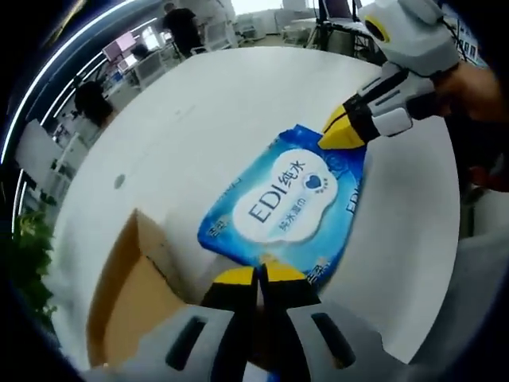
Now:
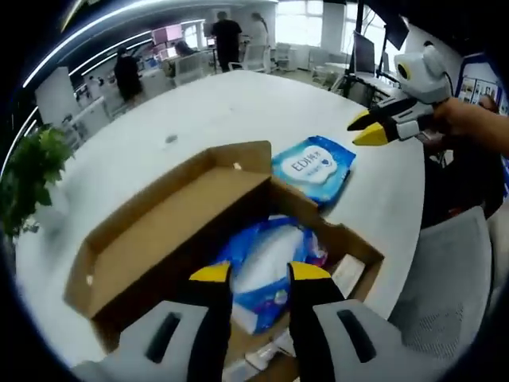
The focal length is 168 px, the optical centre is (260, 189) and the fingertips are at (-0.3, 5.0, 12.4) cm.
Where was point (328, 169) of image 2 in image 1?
[320, 200]
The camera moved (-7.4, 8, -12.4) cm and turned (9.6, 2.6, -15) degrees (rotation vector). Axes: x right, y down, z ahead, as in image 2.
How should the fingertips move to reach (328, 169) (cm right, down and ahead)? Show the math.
Same point in image 1: (320, 200)
Lens distortion: small
Without the rotation = (320, 200) rotated by (-9.6, -2.6, 15) degrees = (305, 243)
Parallax in y = 243 − 169 = 74 px
Pixels from centre = 243 − 189 = 54 px
Depth = (focal length × move down − pixels from centre × move ahead) / parallax = (168 × 8 − 54 × (-12.4)) / 74 = (1344 − (-669.6)) / 74 = 2013.6 / 74 = 27.2 cm
Right of the camera ≈ 11.6 cm
Down from the camera ≈ -3.4 cm
From the fingertips = (right, down, depth) − fingertips = (11.6, -3.4, 27.2) − (-0.3, 5.0, 12.4) = (11.9, -8.4, 14.8) cm
Would the fingertips close on that exact spot? no
